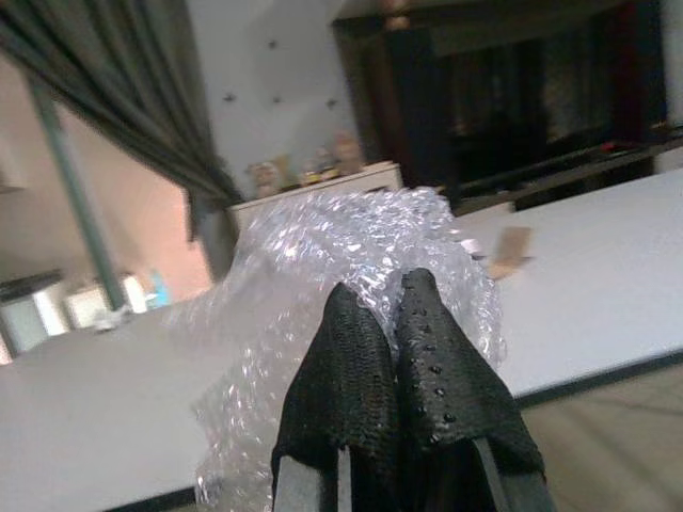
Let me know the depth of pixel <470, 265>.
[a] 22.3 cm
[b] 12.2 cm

b

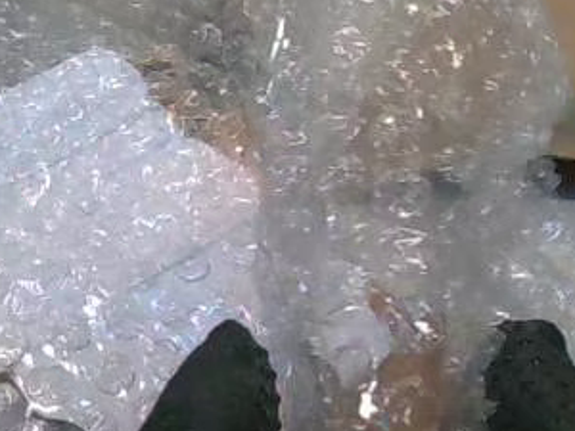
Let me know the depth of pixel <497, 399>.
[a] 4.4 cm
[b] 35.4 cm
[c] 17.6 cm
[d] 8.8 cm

d

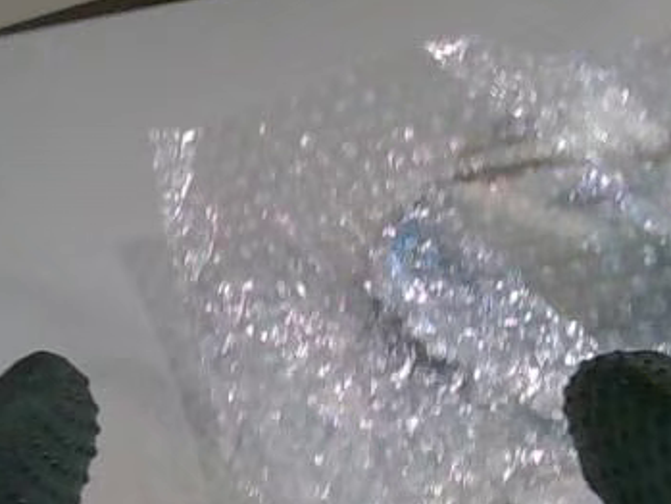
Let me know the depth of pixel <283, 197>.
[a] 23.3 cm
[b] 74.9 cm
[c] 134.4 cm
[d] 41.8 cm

a

